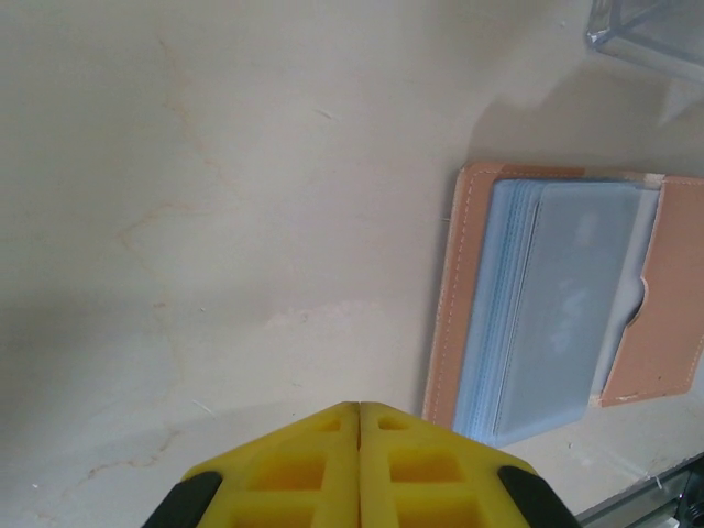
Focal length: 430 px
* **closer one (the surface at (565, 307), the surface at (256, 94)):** The surface at (256, 94).
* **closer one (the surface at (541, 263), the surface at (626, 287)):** The surface at (541, 263).
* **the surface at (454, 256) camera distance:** 12.7cm.
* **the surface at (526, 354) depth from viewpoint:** 14.4cm.
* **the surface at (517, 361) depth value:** 14.3cm.
